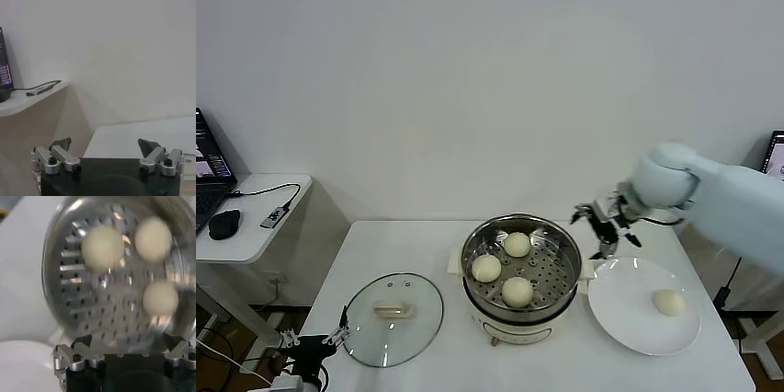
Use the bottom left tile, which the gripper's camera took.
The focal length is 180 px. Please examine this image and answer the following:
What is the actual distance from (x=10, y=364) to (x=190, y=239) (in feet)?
1.51

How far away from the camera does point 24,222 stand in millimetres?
423

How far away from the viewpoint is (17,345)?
399 millimetres

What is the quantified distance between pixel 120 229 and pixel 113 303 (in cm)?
13.9

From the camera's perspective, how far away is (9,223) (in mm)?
415

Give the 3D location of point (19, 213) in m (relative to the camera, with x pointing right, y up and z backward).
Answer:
(-0.175, 0.179, -0.419)

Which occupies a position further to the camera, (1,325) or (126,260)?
(1,325)

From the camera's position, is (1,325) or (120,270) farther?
(1,325)

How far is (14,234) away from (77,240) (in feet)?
0.63

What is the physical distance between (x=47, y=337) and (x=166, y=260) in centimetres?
32.8

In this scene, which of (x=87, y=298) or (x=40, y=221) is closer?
(x=87, y=298)

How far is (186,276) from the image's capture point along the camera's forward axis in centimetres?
34.7

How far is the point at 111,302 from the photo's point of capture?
0.33 meters

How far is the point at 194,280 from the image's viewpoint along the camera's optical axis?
0.33 metres

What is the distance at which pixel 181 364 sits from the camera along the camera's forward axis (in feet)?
0.49

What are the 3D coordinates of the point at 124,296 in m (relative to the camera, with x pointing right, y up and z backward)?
(0.051, -0.005, -0.332)

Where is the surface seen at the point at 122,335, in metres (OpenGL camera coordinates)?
(0.048, -0.080, -0.336)

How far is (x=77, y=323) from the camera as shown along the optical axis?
31.0cm

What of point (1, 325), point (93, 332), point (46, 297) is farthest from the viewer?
point (1, 325)

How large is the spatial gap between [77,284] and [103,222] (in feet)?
0.40

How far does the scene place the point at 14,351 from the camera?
402 mm

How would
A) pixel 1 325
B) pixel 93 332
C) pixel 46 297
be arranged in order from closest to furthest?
pixel 46 297
pixel 93 332
pixel 1 325

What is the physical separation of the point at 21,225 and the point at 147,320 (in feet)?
1.15
